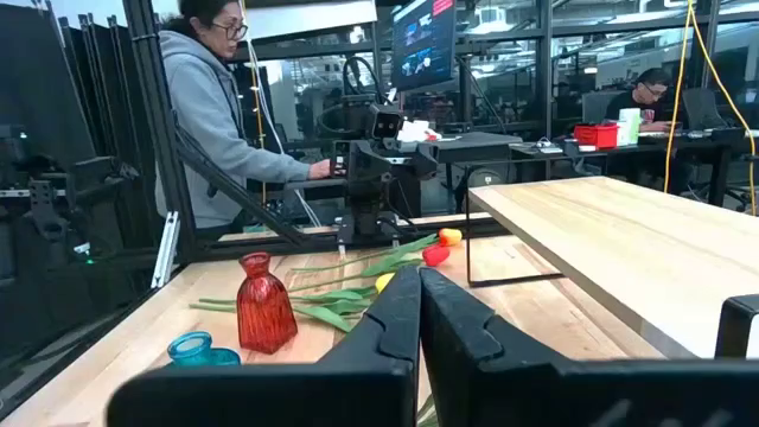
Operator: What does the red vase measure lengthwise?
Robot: From one end to the other, the red vase is roughly 119 mm.
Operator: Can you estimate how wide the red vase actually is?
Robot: The true width of the red vase is 59 mm.
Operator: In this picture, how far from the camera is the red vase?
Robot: The image puts the red vase at a depth of 447 mm.
